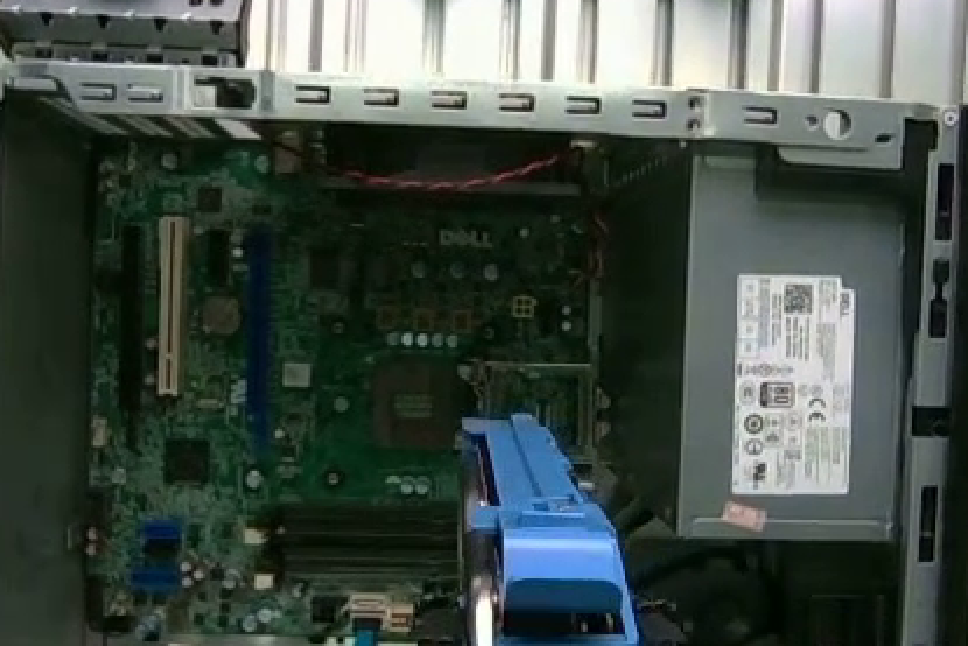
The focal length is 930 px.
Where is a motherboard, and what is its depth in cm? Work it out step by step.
Location: (306, 318)
Edge pixels: (94, 386), (595, 393)
Apparent span = √((595 - 94)² + (393 - 386)²) = 501 px
Real span ≈ 24.4 cm
Depth = focal length × real span / apparent span = 930 × 24.4 / 501 = 45.3 cm
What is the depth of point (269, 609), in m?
0.458
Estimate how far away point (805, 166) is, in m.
0.312
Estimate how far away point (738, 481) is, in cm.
32.5
